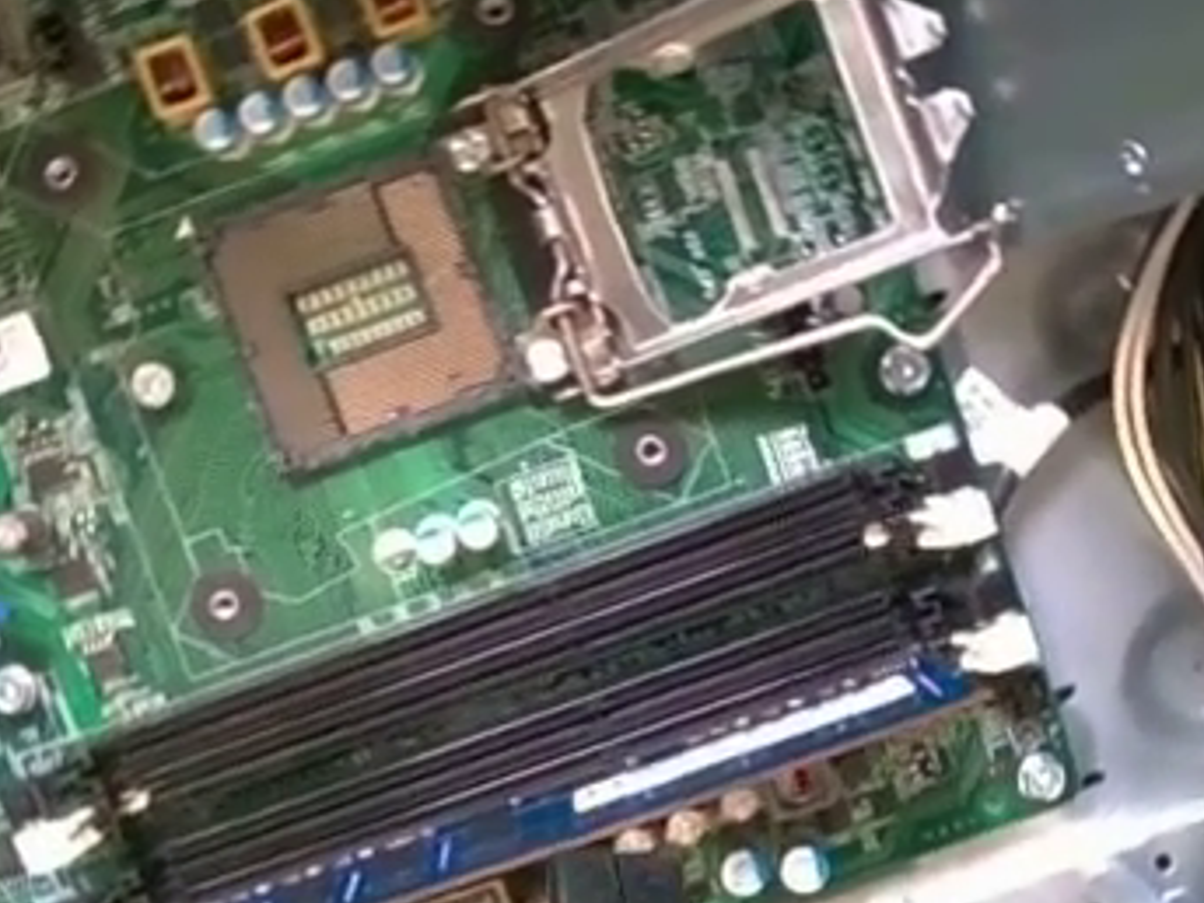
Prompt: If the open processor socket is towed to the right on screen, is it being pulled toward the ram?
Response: Yes.

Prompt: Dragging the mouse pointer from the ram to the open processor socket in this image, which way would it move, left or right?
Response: Left.

